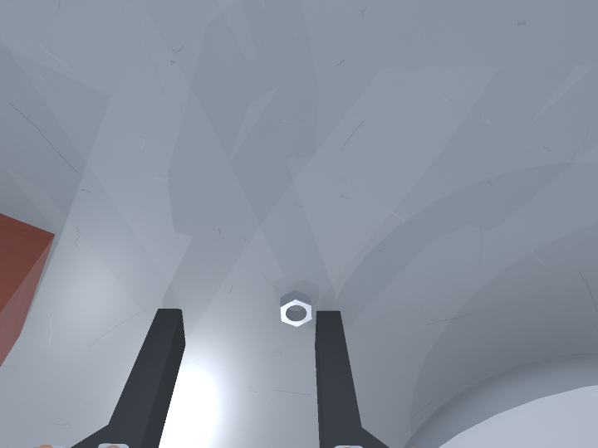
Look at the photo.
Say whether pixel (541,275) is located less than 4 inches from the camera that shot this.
nope

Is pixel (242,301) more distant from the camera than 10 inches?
nope

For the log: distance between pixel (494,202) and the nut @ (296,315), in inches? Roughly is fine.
From pixel (494,202) to the nut @ (296,315) it is 3 inches.

